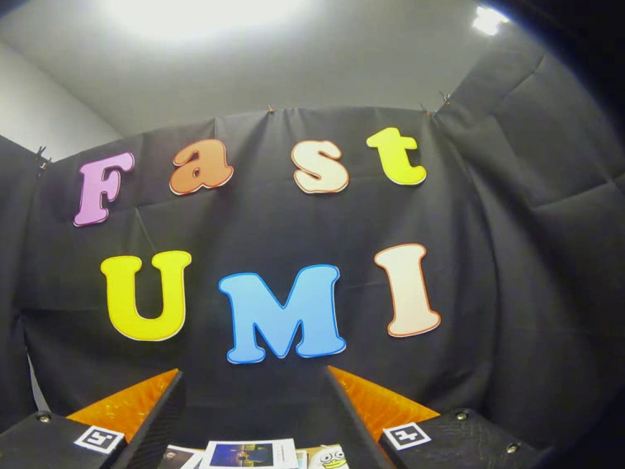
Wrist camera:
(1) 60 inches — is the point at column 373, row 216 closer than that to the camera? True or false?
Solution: true
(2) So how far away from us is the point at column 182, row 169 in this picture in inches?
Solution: about 34.0 inches
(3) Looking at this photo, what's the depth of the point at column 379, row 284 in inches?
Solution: about 30.8 inches
